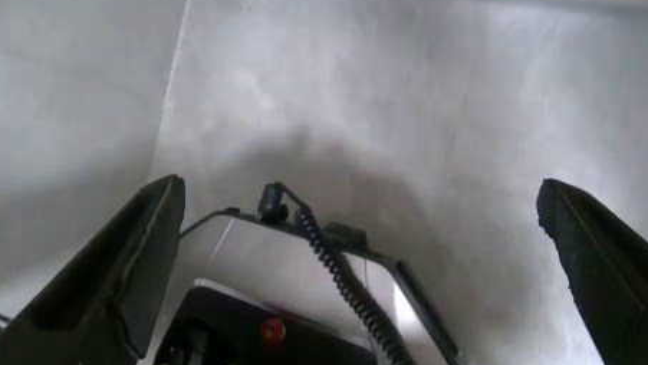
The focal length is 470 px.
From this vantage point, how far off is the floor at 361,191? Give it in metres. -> 0.793
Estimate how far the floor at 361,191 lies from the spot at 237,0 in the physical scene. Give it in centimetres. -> 43.1
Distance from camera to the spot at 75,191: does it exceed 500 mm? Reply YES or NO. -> YES
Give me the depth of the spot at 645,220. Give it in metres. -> 0.637
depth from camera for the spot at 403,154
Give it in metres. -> 0.769
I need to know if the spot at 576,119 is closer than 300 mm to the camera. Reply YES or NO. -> NO
